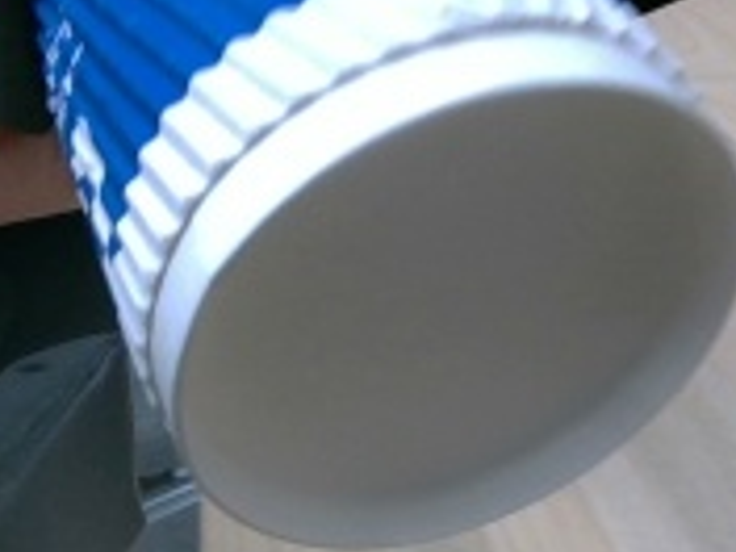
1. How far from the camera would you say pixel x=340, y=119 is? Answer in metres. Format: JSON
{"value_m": 0.075}
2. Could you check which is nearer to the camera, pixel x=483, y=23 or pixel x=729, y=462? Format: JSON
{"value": "pixel x=483, y=23"}
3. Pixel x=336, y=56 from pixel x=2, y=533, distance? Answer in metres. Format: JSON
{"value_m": 0.046}
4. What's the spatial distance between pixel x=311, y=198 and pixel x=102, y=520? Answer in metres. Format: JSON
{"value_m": 0.039}
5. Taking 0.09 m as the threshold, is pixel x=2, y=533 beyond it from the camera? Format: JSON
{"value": false}
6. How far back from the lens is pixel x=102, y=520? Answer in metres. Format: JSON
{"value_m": 0.088}
